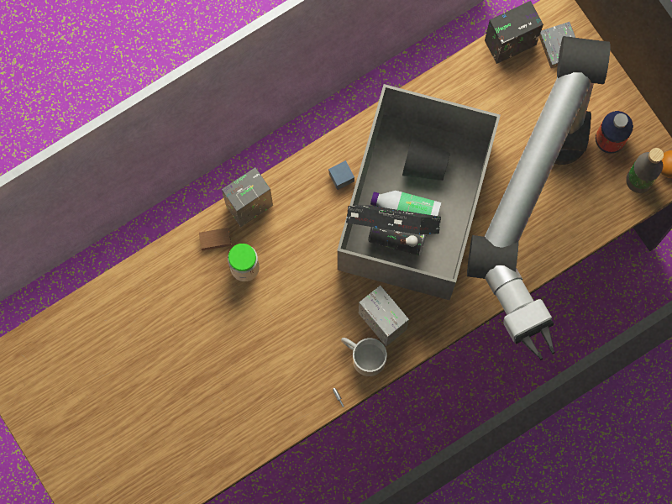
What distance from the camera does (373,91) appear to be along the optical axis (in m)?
4.988

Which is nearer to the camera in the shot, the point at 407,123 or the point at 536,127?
the point at 536,127

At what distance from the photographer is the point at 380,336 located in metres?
4.040

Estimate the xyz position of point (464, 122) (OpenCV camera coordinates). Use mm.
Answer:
(283, -287, 4072)

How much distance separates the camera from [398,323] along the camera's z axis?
12.959ft

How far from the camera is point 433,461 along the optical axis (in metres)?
3.525

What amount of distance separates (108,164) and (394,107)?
2.350 ft

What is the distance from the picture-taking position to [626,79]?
13.803ft

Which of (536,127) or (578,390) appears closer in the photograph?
(536,127)

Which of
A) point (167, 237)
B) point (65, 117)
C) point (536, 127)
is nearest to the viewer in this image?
point (536, 127)

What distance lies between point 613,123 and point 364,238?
606 mm

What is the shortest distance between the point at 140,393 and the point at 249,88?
2.783ft

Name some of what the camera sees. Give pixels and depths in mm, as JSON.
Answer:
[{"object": "block", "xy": [341, 175], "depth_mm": 4120}]

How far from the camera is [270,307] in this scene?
13.467ft

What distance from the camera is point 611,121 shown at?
404.8 cm

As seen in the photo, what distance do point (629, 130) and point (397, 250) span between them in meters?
0.577

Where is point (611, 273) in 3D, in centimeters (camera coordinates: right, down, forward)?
(72.9, 5.7, 488.9)

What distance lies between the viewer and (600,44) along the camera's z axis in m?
3.851
